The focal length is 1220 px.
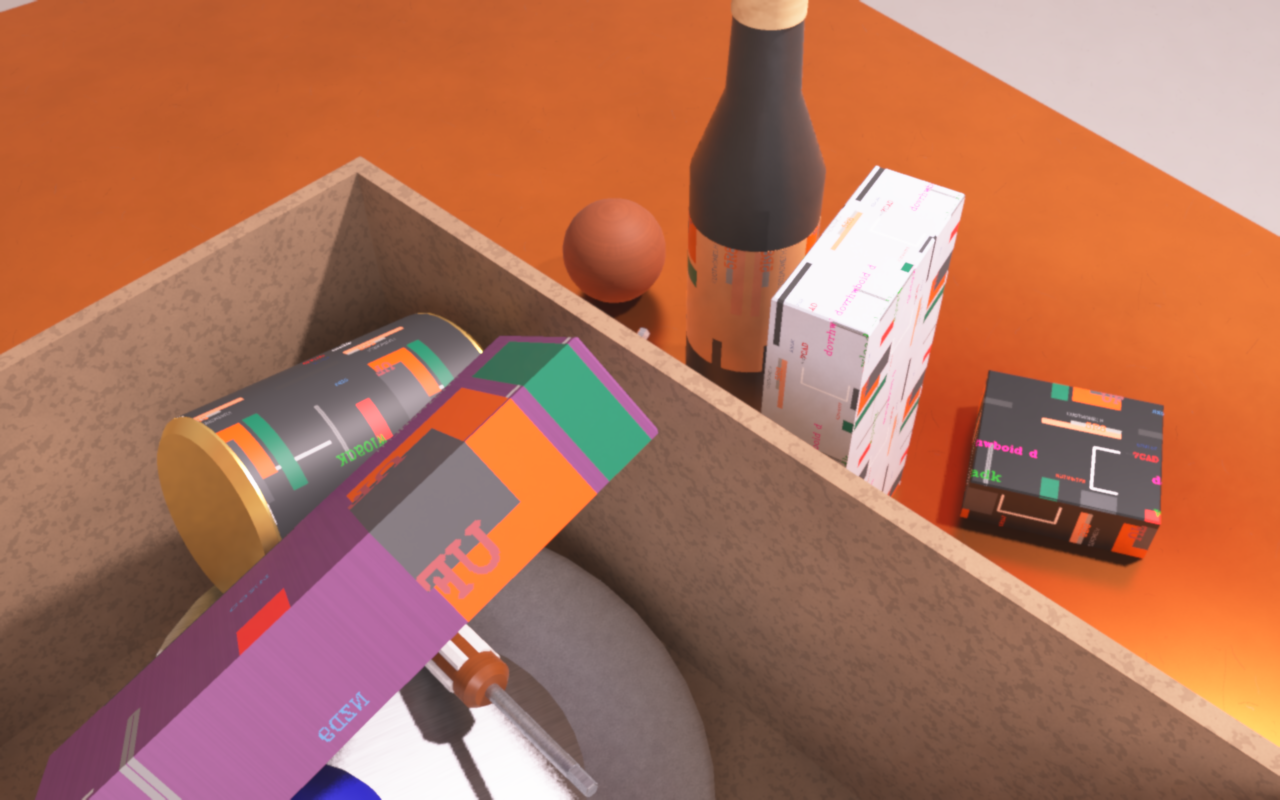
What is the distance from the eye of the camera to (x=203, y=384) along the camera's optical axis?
19.05 inches

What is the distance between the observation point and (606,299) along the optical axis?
0.666 meters

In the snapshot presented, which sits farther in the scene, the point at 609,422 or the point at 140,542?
the point at 140,542

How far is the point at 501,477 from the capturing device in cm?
31.5

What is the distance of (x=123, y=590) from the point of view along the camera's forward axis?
0.508 m

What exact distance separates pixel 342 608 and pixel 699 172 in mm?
289

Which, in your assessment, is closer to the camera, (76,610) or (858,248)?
(858,248)

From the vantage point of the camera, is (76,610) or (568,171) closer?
(76,610)

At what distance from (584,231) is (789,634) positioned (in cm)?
28.0

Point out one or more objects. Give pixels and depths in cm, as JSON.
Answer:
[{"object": "bottle", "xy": [751, 197], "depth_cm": 51.7}, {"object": "box", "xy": [1066, 464], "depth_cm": 56.6}]

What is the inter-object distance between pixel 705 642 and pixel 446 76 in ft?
1.635

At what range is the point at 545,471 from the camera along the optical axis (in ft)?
1.047

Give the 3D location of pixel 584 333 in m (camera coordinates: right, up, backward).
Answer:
(-0.020, 0.023, -0.432)

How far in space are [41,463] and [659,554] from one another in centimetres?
23.2

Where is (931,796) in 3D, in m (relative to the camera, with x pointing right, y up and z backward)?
(0.105, -0.143, -0.440)

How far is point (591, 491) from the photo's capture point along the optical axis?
0.324 metres

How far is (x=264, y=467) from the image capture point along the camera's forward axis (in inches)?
15.45

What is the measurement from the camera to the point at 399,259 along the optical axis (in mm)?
505
